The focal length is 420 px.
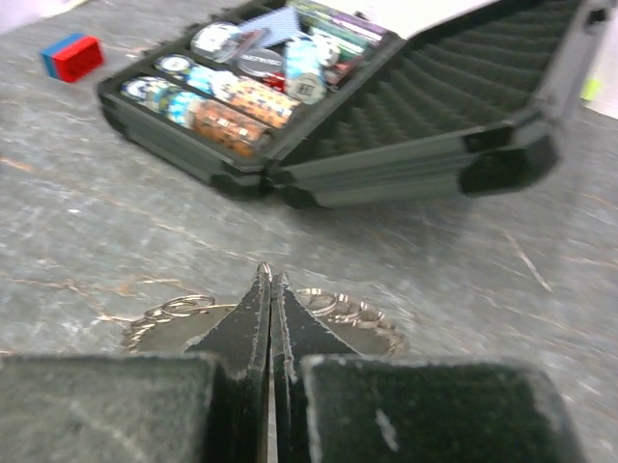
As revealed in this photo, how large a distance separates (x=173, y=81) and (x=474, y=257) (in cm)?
34.2

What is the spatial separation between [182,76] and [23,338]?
0.291m

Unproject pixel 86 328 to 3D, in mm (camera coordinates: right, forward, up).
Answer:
(-169, 302, -74)

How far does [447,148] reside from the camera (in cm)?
24.3

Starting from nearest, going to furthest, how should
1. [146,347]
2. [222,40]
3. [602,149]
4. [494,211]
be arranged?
1. [146,347]
2. [494,211]
3. [222,40]
4. [602,149]

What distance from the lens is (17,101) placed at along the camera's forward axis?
0.467 metres

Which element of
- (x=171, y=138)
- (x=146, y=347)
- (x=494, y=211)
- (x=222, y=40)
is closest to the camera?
(x=146, y=347)

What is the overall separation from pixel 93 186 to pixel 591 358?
0.457 metres

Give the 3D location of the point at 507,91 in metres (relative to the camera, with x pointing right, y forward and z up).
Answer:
(0.139, 0.304, 0.099)

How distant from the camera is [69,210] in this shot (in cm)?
37.3

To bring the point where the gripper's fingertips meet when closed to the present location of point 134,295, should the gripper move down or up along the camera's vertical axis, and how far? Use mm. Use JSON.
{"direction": "down", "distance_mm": 34}

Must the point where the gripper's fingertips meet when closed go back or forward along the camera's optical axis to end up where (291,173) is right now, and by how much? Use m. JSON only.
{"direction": "forward", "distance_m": 0.179}

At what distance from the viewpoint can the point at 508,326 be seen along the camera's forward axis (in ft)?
1.142

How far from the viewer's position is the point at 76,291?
0.320 meters

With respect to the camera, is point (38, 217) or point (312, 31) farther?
point (312, 31)

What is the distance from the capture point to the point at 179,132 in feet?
1.232

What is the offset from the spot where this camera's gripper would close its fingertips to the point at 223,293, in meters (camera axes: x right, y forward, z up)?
(-0.056, 0.187, -0.033)

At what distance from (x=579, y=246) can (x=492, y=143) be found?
250 millimetres

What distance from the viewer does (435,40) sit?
523 millimetres

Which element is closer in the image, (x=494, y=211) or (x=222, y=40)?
(x=494, y=211)

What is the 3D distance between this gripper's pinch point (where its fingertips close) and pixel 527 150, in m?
0.158

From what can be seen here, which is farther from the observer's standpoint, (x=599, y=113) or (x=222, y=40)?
(x=599, y=113)

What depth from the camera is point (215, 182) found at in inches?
15.35

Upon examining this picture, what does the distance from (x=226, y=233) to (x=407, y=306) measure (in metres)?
0.168

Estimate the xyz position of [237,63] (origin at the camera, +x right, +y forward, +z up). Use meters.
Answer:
(-0.080, 0.456, 0.186)

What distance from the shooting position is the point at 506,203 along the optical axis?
44.1 cm

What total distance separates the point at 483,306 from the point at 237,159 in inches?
9.55
